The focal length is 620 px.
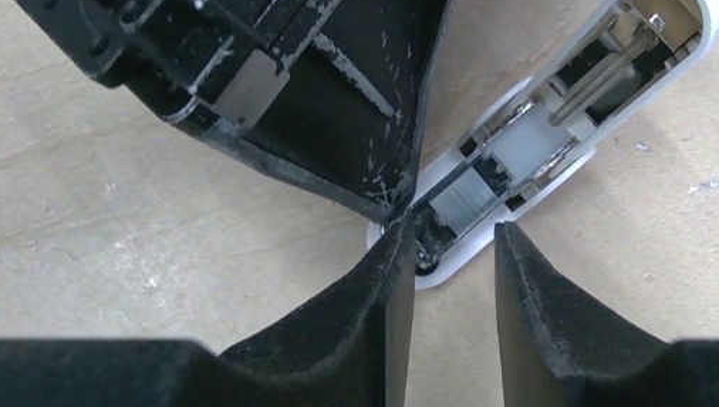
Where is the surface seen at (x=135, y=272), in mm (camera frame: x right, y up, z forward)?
(-61, -19, 184)

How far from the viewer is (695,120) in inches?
6.78

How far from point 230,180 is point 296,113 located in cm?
6.9

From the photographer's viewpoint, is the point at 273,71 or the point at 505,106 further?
the point at 505,106

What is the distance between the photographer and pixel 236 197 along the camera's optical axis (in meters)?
0.183

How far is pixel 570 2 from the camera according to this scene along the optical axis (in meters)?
0.179

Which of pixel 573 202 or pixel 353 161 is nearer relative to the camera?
pixel 353 161

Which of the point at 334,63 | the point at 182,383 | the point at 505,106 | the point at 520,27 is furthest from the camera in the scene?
the point at 520,27

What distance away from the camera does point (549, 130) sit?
154 mm

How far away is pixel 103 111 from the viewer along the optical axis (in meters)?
0.189

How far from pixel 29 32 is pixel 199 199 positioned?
7.1cm

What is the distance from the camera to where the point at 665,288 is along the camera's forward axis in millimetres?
169

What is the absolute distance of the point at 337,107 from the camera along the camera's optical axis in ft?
0.416

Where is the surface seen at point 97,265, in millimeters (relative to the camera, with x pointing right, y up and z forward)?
(-71, -17, 185)

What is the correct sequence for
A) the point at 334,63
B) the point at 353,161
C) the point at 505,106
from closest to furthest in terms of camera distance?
the point at 334,63 → the point at 353,161 → the point at 505,106

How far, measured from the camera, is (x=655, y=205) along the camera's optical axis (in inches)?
6.74

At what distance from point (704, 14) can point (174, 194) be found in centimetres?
14.4

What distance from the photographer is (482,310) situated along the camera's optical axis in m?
0.174

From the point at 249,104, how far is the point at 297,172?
40 mm

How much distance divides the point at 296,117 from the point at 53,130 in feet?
0.334

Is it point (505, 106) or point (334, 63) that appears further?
point (505, 106)

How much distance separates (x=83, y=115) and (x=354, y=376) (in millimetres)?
149

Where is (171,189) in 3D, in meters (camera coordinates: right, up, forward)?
(-0.052, 0.004, 0.185)
